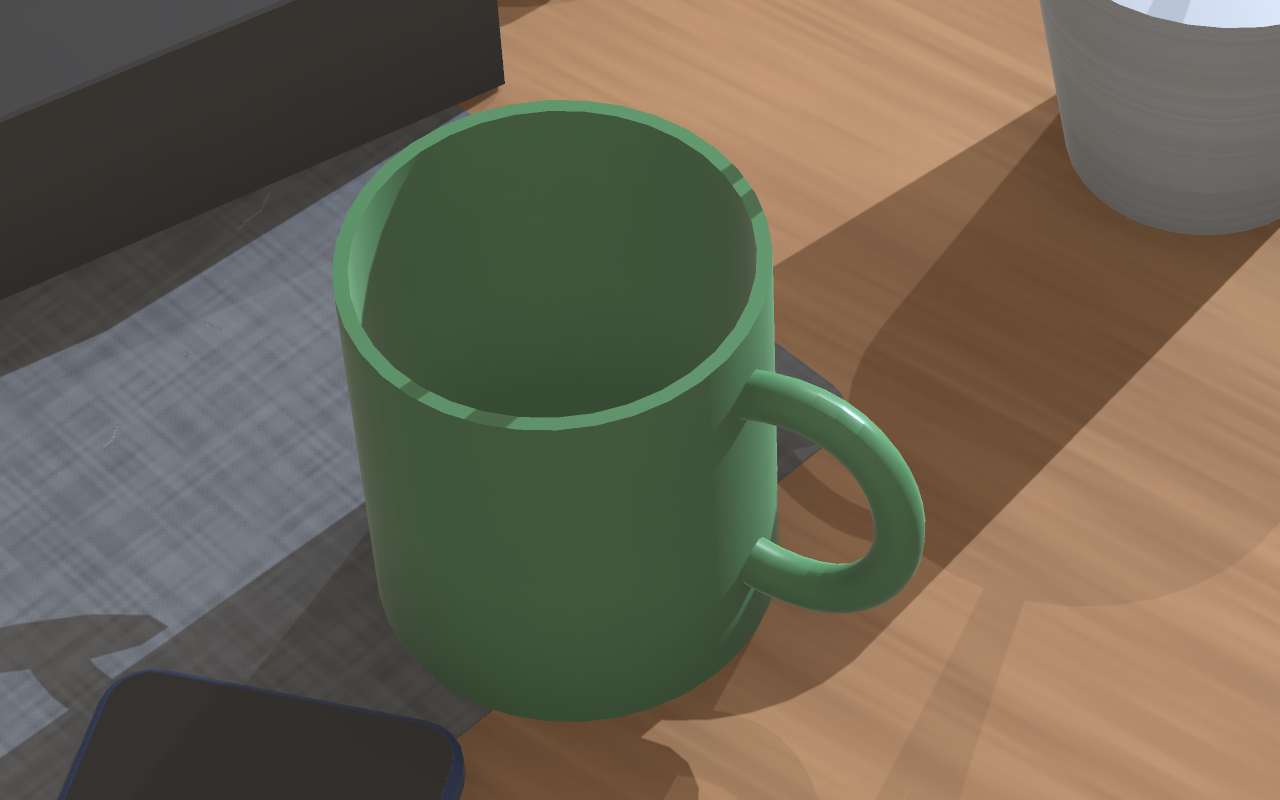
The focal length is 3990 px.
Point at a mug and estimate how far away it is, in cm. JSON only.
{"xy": [572, 320], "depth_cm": 83.2}
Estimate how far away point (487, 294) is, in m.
0.82
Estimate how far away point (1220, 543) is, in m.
0.83
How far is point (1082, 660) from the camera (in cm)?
80.9
